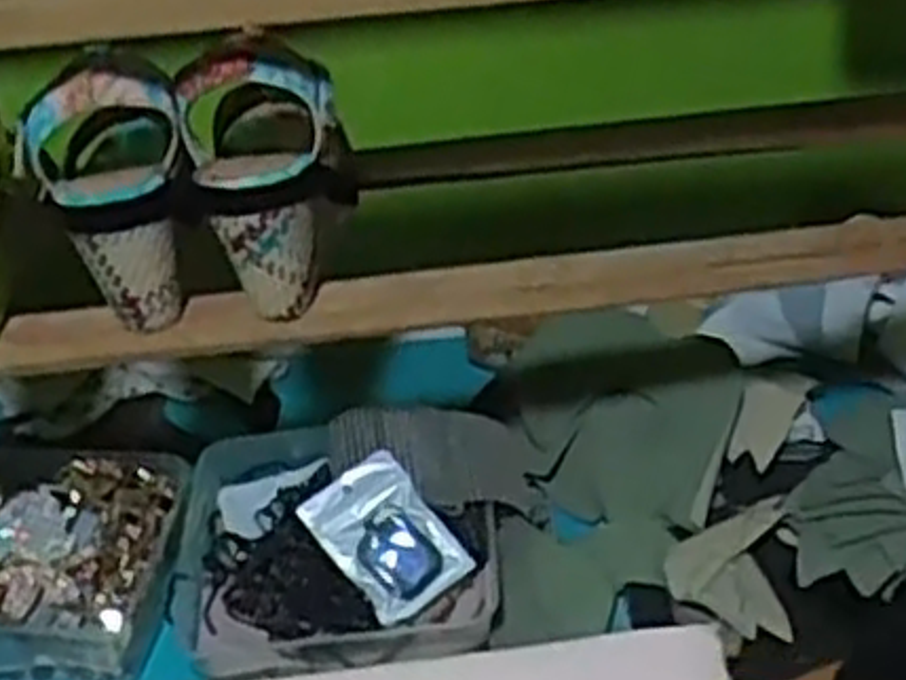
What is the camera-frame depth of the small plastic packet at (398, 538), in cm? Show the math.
Opposite edges: (337, 475), (433, 602)
Real size across the view ≈ 10.0 cm
Apparent size = √((433 − 337)² + (602 − 475)²) = 159 px
Focal length ≈ 1330 px
Depth = focal length × real size / apparent size = 1330 × 10.0 / 159 = 83.6 cm
